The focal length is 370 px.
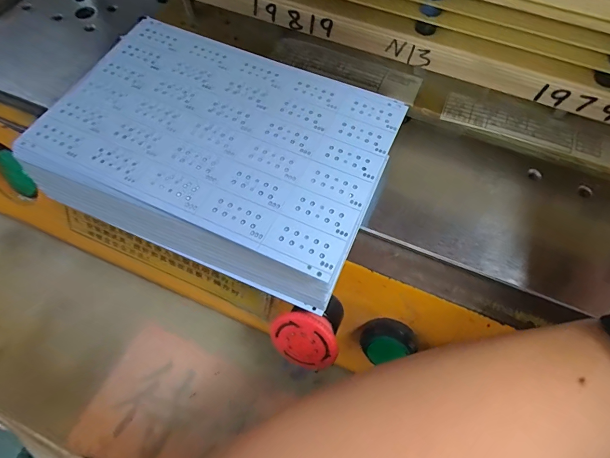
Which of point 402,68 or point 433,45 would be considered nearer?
point 433,45

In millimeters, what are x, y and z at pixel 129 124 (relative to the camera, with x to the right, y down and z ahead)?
(-86, -52, 187)

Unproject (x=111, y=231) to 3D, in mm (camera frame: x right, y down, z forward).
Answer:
(-130, 1, 259)

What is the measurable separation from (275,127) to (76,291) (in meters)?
0.209

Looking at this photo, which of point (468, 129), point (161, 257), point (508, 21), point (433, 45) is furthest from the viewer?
point (161, 257)

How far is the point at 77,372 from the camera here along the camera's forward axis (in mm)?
266

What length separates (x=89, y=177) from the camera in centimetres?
18.5

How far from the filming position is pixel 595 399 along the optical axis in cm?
10.3

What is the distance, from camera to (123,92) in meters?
0.197

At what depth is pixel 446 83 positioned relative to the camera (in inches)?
9.38

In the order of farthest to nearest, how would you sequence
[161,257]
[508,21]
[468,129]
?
[161,257]
[468,129]
[508,21]

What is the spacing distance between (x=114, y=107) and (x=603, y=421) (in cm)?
23.1

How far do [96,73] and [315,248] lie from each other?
0.504 ft

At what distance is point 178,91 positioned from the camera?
196 mm

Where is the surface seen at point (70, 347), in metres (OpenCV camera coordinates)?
(-0.164, 0.083, 0.274)

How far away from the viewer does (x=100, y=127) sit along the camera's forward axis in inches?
7.38

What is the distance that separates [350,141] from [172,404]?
0.661ft

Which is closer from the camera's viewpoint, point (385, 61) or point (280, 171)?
point (280, 171)

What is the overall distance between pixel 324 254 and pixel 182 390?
0.161 m

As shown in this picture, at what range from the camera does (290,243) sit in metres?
0.161

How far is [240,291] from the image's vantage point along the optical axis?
0.241 meters

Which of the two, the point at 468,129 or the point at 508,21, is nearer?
the point at 508,21

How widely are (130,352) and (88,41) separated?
23.4 cm
